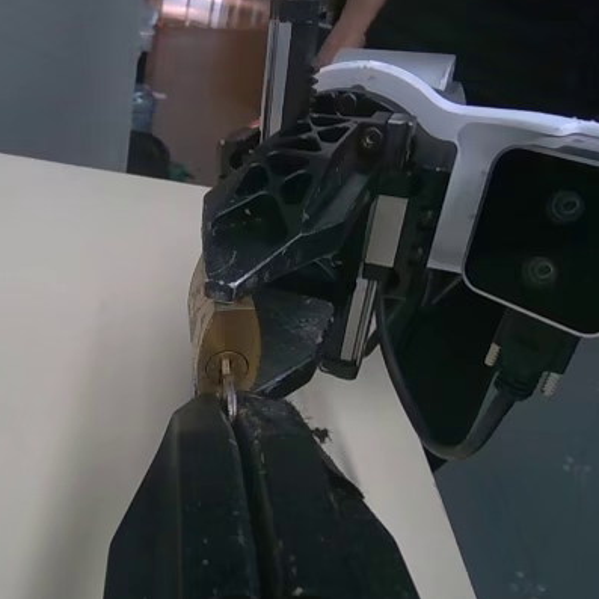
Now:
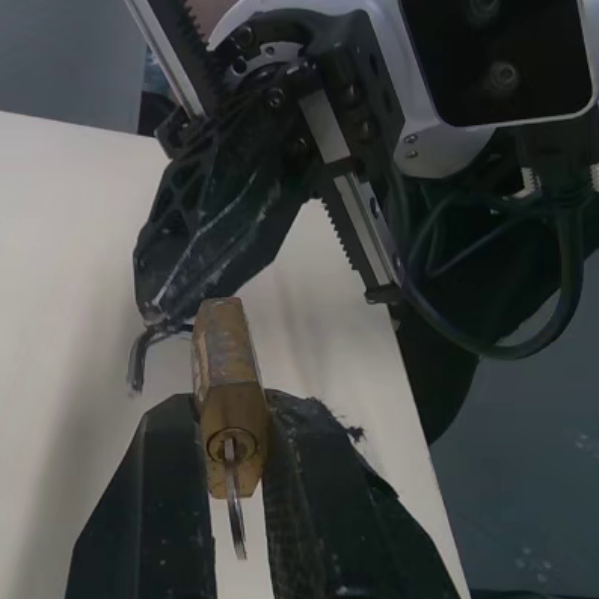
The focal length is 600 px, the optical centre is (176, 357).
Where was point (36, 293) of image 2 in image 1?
[47, 332]
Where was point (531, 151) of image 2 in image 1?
moved
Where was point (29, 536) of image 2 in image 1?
[55, 571]
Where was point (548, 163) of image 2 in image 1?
moved
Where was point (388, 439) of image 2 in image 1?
[393, 468]
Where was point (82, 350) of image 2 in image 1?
[95, 387]
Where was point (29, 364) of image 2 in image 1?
[44, 401]
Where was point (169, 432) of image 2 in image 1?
on the gripper
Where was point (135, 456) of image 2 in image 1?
on the gripper
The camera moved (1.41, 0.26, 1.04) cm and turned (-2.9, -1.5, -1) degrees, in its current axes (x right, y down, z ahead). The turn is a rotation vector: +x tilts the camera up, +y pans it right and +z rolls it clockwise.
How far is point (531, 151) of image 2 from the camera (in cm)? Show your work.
Match in image 1: it moved, so can't triangulate
Estimated depth ≈ 14.6 cm
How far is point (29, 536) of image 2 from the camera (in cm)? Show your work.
Match in image 1: (55, 571)
Lens distortion: small
Without the rotation = (55, 571) rotated by (2.9, 1.5, 1) degrees = (70, 534)
Parallax in x = 70 - 29 = 41 px
Pixels from centre = 70 - 176 = -106 px
Depth = (focal length · move right - pixels from centre · move ahead) / parallax = (600 · 1.41 - (-106) · 1.04) / 41 = (846 - (-110.24)) / 41 = 956.24 / 41 = 23.3 cm
